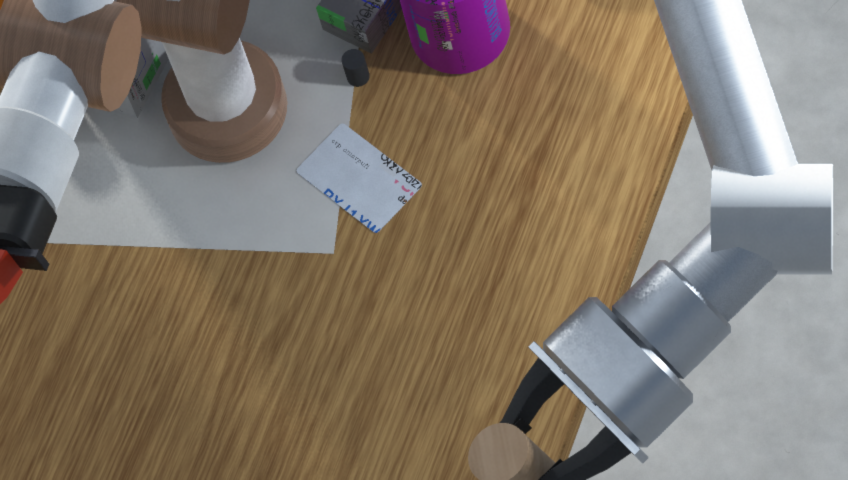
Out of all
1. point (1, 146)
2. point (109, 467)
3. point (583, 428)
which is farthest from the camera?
point (583, 428)

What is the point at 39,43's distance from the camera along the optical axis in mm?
2124

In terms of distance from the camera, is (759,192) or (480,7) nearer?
(759,192)

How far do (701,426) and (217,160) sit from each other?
963mm

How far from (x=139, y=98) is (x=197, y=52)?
6.00 inches

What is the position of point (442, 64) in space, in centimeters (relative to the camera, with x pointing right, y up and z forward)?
(1.4, 13.6, 250.5)

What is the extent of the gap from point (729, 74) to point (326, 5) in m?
0.459

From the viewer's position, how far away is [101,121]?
2.543m

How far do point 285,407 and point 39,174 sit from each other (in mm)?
403

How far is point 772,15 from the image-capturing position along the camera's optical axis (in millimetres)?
3517

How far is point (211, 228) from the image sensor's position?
8.172ft

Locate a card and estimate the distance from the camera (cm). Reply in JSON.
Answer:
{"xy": [359, 178], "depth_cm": 249.2}

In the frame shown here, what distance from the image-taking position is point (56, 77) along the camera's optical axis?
2116mm

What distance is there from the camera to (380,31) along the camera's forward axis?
2534mm

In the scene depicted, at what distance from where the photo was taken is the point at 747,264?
2.138 m

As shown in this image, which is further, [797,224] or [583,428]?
[583,428]

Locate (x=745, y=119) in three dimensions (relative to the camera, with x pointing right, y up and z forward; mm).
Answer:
(214, 80, 2155)

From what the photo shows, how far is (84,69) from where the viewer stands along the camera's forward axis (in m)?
2.118
